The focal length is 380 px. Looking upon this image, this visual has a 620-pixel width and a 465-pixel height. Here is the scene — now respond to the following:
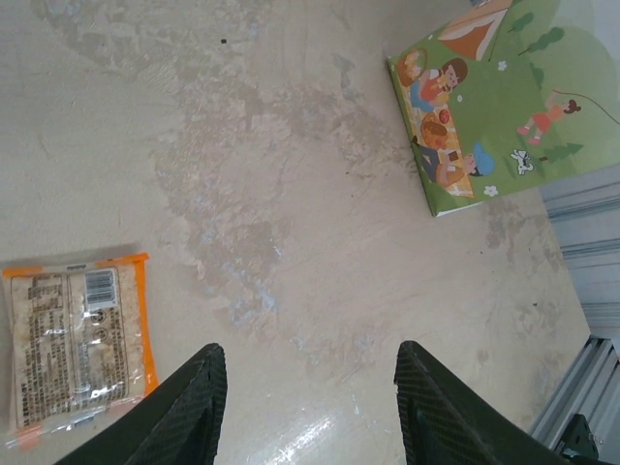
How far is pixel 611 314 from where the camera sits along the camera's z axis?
685mm

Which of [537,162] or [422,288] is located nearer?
[537,162]

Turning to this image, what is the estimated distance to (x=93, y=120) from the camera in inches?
10.35

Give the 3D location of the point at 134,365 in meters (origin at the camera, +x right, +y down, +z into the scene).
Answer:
(-0.108, 0.085, 0.235)

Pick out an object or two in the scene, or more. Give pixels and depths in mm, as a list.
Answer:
- table [292,194]: 348 mm
- brown-orange bar [78,339]: 220 mm

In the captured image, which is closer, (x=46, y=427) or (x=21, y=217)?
(x=46, y=427)

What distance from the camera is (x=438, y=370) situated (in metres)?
0.079

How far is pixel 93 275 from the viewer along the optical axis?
0.230 m

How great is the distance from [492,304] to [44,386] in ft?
1.604

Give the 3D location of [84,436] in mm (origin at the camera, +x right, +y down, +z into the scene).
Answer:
(-133, 124, 224)

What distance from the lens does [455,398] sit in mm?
68

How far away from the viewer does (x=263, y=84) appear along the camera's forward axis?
355mm

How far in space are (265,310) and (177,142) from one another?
151 mm

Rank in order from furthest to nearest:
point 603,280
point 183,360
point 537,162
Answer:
point 603,280 → point 537,162 → point 183,360

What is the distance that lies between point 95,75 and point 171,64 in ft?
0.198

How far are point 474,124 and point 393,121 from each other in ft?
0.329

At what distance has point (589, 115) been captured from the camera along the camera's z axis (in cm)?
31.0

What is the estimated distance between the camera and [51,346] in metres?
0.211
